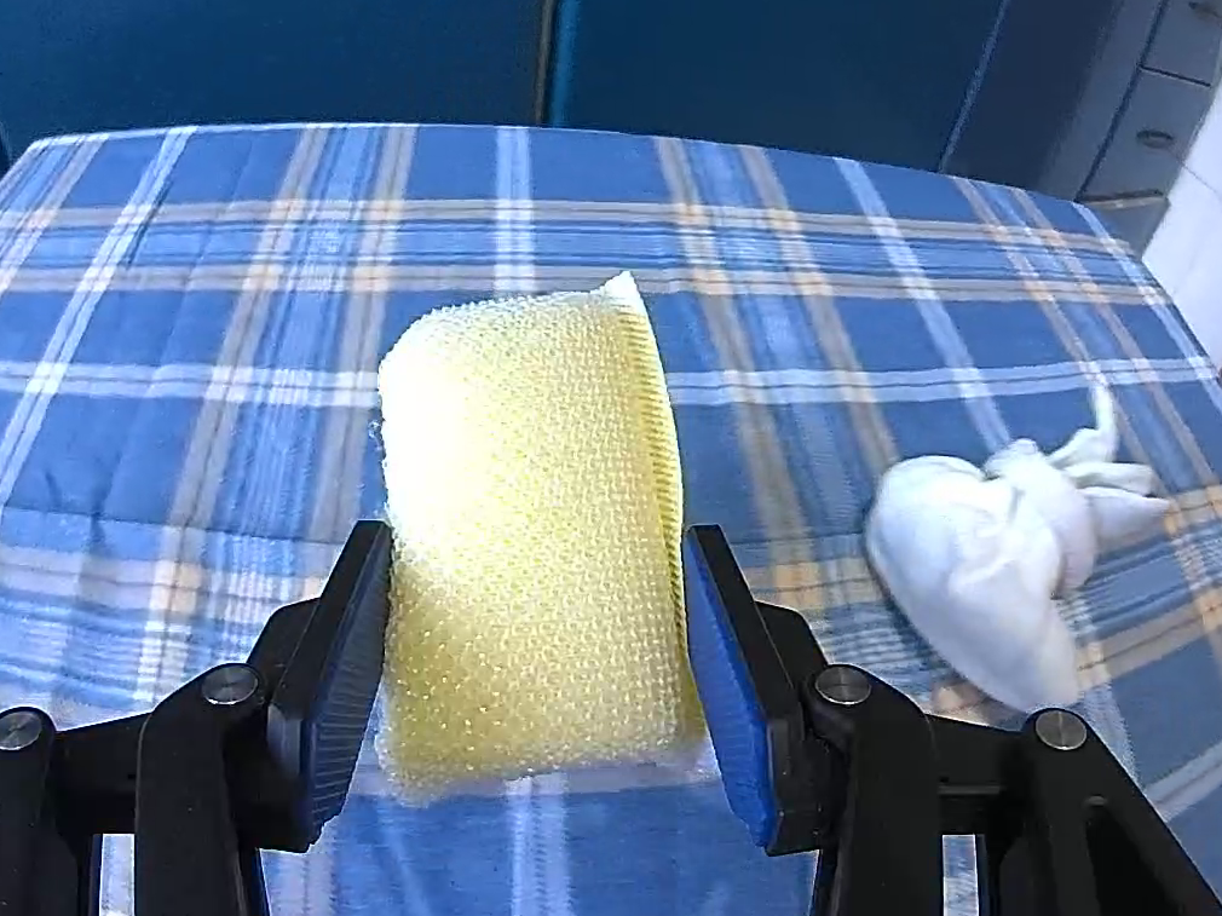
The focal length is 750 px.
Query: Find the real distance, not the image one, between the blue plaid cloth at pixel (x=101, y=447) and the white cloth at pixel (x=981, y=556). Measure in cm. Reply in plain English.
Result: About 22.8 centimetres apart.
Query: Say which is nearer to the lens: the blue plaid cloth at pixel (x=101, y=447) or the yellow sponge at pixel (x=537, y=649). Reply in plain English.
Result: Pretty sure it's the yellow sponge.
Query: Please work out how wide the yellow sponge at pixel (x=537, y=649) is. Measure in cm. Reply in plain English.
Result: Just about 4.6 centimetres.
